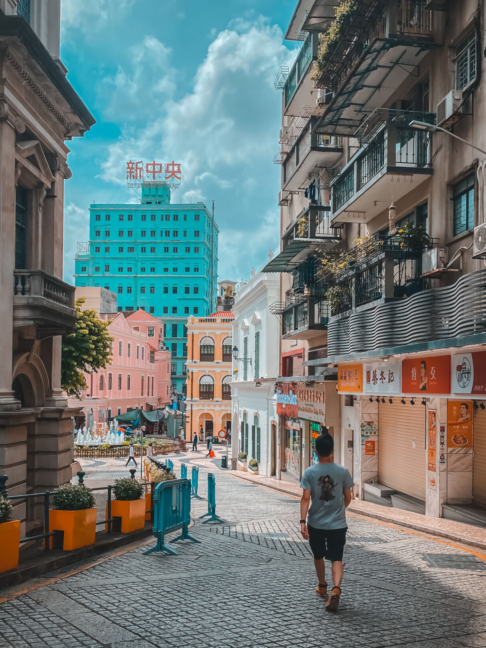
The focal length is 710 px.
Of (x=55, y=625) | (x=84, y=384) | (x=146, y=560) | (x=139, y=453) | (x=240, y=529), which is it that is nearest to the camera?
(x=55, y=625)

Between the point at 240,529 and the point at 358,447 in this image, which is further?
the point at 358,447

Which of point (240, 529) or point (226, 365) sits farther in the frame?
point (226, 365)

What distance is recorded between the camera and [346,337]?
21.2 meters

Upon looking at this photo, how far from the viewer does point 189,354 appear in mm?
68630

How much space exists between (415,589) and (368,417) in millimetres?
14357

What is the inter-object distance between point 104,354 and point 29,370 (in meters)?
14.7

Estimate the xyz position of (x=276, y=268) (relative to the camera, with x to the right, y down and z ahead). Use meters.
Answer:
(1.51, -2.52, 31.95)

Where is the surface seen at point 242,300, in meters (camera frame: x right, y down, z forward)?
(-0.06, -1.48, 45.07)

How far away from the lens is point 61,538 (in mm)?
10401

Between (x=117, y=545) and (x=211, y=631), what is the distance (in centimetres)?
532

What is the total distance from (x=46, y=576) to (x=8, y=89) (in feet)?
32.8

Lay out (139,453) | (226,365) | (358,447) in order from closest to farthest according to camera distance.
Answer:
1. (358,447)
2. (139,453)
3. (226,365)

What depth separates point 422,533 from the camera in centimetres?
1369

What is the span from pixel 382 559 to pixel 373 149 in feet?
36.7

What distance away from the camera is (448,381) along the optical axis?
578 inches

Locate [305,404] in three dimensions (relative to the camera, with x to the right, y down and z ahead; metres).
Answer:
(2.52, 3.22, 28.50)

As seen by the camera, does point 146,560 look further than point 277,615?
Yes

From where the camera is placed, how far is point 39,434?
1797cm

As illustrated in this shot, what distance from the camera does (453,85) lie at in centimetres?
1570

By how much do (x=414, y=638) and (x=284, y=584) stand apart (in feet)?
7.77

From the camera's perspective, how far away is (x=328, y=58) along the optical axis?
1983 cm

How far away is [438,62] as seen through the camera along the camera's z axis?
16.5m
